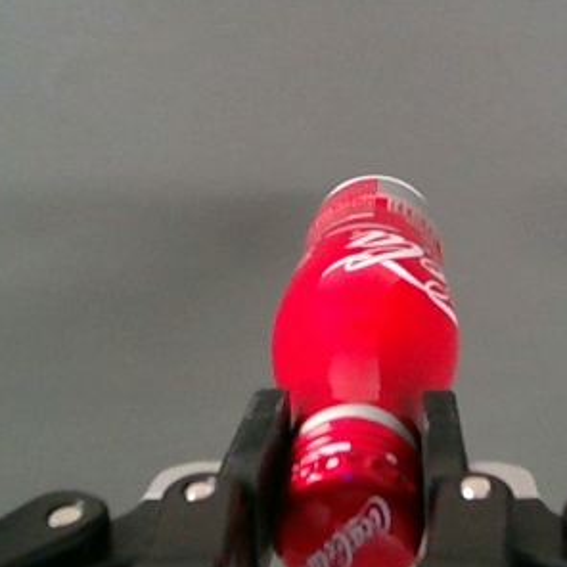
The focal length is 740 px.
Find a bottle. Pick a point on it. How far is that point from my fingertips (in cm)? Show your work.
Where the fingertips would meet: at (345, 431), depth ≈ 15.5 cm
Bottle: at (368, 330), depth ≈ 16.6 cm
Ahead = object depth - fingertip depth = 16.6 - 15.5 = 1.1 cm
Right of the fingertips ≈ 0.5 cm
Down from the fingertips ≈ -1.9 cm
Total distance = √(ahead² + right² + down²) = √(1.1² + 0.5² + (-1.9)²) = 2.3 cm
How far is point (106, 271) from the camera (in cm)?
48.2
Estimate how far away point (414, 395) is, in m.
0.156
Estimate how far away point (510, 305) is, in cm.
50.1
